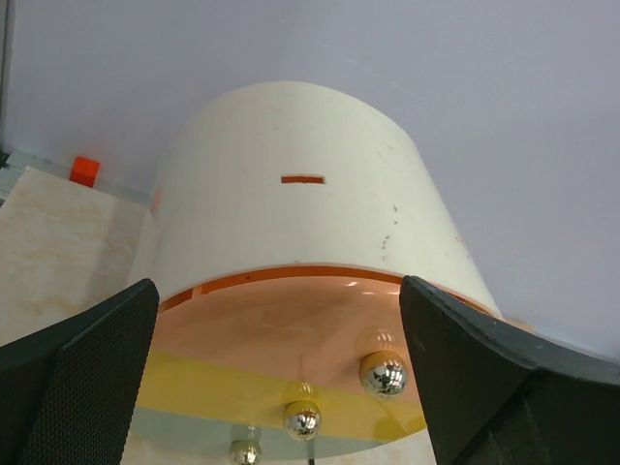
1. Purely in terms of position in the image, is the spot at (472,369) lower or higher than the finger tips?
lower
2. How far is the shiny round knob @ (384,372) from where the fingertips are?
79 mm
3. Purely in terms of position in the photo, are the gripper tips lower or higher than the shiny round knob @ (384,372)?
higher
